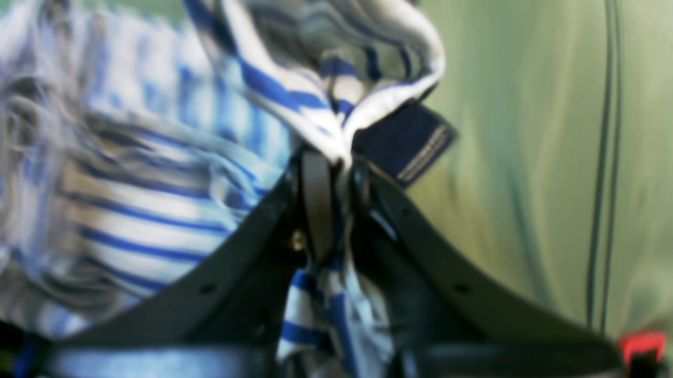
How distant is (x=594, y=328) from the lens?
149mm

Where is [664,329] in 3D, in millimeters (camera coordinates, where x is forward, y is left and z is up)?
(145, -170, -73)

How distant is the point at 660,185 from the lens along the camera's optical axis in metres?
0.16

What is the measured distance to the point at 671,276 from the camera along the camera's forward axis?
15.0 cm

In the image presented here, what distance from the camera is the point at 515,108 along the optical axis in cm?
17.1

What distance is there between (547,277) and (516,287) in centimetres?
1.7

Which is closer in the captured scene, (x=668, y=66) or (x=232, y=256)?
(x=232, y=256)

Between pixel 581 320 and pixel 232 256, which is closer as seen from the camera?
pixel 232 256

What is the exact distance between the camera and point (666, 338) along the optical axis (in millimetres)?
144

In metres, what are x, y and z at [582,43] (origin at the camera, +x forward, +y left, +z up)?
(0.174, -0.150, 0.089)

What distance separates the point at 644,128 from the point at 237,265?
0.751ft

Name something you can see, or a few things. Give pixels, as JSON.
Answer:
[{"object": "small dark tag", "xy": [407, 142]}]

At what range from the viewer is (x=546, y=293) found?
0.15 metres

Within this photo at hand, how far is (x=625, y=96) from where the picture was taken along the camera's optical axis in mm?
167

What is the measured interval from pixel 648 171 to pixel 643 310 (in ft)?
0.25

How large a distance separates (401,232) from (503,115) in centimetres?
13.8

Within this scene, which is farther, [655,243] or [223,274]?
[655,243]

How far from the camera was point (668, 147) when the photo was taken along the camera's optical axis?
6.33 inches
